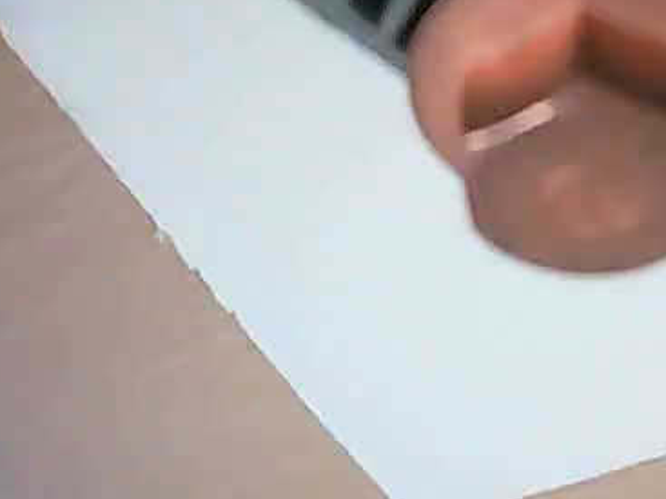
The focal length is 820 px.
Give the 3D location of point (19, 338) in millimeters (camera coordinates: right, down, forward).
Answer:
(-81, 23, 217)

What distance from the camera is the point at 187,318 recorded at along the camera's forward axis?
8.38 inches

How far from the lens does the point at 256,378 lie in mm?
216

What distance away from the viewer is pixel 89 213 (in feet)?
0.681

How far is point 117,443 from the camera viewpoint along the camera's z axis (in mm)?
222

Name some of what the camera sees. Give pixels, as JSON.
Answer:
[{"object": "raised bolt", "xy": [592, 120]}]

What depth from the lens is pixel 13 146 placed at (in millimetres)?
204

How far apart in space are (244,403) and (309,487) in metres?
0.029

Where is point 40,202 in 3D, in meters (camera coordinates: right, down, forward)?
(-0.072, -0.012, 0.208)

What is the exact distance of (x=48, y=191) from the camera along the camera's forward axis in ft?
0.679

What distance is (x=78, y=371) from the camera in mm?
218

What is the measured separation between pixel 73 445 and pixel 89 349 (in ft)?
0.091

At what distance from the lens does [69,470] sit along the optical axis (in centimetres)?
22.4
